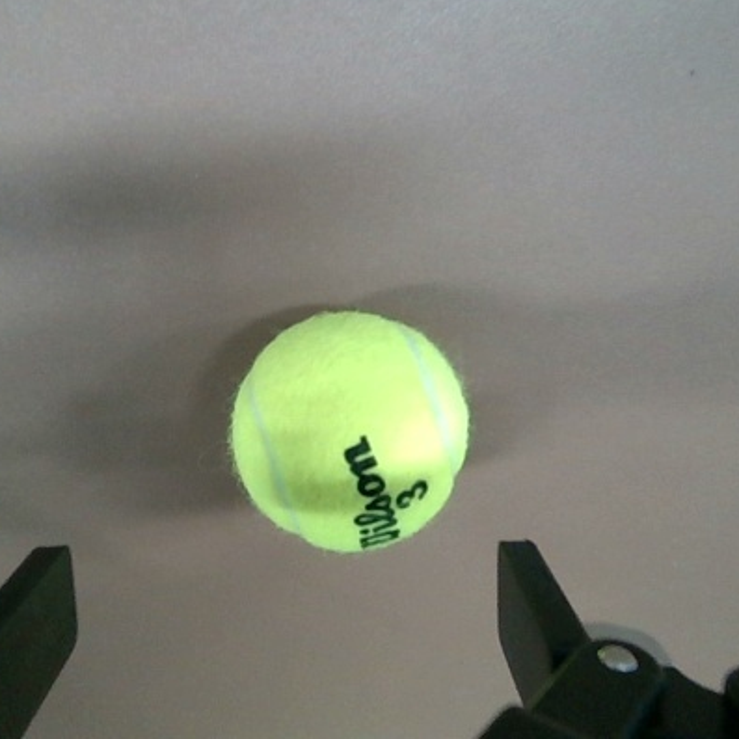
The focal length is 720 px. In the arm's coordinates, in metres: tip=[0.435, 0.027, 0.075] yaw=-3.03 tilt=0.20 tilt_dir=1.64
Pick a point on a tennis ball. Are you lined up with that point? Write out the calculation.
Tennis ball: at (352, 417)
Going straight down, the gripper lands at: (291, 503)
Error right in the picture ≈ 0.017 m
Error up in the picture ≈ 0.024 m
Picture right, in the arm's axes = (cos(yaw), sin(yaw)) = (cos(-3.03), sin(-3.03)) = (-0.994, -0.111)
Picture up, in the arm's axes = (-sin(yaw), cos(yaw)) = (0.111, -0.994)
Move = error right × picture right + error up × picture up = 0.017 × (-0.994, -0.111) + 0.024 × (0.111, -0.994) = (-0.014, -0.026) m
Goal = tip + move = (0.435, 0.027) + (-0.014, -0.026) = (0.421, 0.001) m
Distance to move = √((-0.014)² + (-0.026)²) = 0.030 m
Lined up (within 0.02 m)? 0.030 ≥ 0.02, so no
